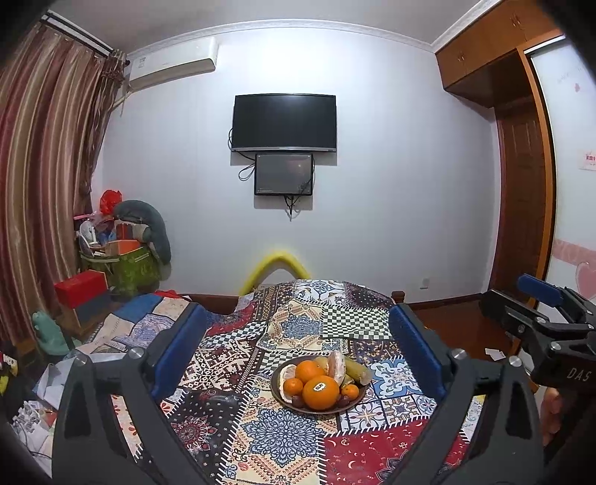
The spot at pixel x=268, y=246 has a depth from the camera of 165.6 cm.
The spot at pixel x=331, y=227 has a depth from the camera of 165.0 cm.
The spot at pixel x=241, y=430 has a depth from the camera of 26.8 cm.
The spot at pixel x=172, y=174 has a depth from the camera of 151.5 cm.
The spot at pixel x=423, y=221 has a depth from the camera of 167.0 cm.
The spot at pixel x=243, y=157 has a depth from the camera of 153.2 cm.
